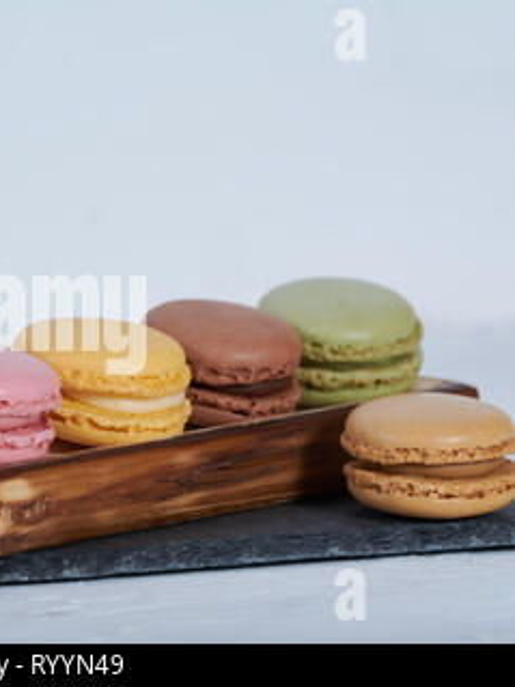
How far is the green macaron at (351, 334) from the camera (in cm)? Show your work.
Edge pixels: (259, 309), (415, 309)
Real size ~ 3.8 cm
Apparent size = 415 - 259 = 156 px
Focal length ~ 3030 px
Depth = focal length * real size / apparent size = 3030 * 3.8 / 156 = 73.8 cm
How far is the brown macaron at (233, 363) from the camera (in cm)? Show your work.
Edge pixels: (147, 326), (290, 326)
Real size ~ 3.4 cm
Apparent size = 290 - 147 = 143 px
Depth = focal length * real size / apparent size = 3030 * 3.4 / 143 = 72.0 cm
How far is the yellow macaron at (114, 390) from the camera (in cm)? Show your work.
Edge pixels: (17, 348), (182, 348)
Real size ~ 3.8 cm
Apparent size = 182 - 17 = 165 px
Depth = focal length * real size / apparent size = 3030 * 3.8 / 165 = 69.8 cm
